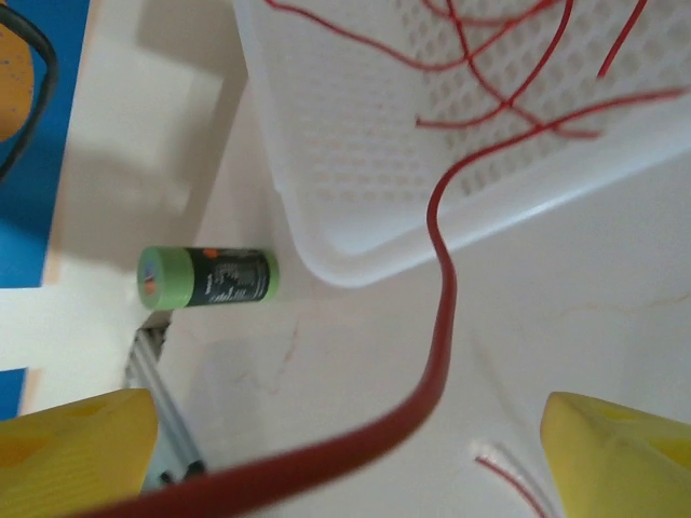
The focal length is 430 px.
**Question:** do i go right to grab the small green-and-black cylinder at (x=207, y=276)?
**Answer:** no

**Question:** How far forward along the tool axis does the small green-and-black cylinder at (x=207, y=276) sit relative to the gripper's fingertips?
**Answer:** 21.9 centimeters

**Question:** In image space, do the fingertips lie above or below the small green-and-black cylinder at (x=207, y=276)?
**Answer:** below

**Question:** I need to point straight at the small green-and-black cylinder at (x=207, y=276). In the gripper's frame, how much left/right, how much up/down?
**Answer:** left: 10.9 centimeters, then down: 8.9 centimeters

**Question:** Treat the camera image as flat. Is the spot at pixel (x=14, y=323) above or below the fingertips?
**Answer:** above

